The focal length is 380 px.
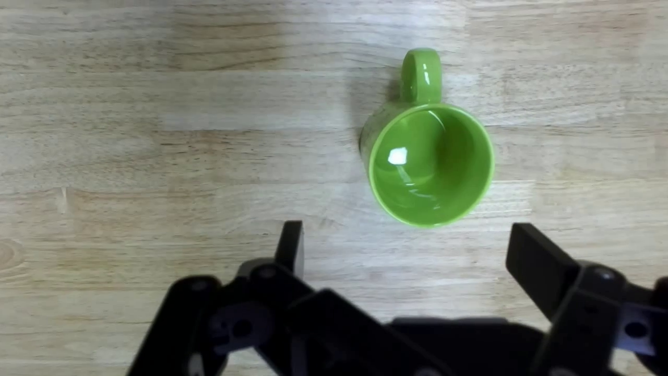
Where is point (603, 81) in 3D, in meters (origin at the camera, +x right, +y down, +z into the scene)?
(0.233, -0.094, 0.333)

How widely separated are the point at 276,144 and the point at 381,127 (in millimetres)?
124

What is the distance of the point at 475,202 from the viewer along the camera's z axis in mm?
265

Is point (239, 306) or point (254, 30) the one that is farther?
point (254, 30)

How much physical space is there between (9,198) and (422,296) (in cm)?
41.4

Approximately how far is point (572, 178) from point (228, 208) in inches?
12.82

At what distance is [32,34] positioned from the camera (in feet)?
1.056

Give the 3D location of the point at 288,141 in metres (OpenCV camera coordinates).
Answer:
(-0.043, -0.044, 0.348)

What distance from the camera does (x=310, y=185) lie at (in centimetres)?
36.1

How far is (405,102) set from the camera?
0.281 metres

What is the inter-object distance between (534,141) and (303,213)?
0.732ft

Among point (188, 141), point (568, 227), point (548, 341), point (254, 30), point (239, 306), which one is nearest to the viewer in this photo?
point (548, 341)

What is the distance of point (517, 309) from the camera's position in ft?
1.307

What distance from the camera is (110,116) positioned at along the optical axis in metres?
0.342

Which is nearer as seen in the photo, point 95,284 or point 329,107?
point 329,107

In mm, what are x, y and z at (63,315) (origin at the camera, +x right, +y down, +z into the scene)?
(-284, 131, 401)

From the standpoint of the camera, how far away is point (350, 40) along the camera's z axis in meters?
0.324

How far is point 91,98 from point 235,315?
1.032ft

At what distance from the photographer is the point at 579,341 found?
0.080 meters

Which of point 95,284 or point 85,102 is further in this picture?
point 95,284

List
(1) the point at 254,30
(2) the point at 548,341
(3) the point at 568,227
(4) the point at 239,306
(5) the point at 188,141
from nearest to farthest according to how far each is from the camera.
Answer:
(2) the point at 548,341, (4) the point at 239,306, (1) the point at 254,30, (5) the point at 188,141, (3) the point at 568,227

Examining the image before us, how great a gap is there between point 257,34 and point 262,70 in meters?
0.029

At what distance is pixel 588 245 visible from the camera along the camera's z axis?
378mm
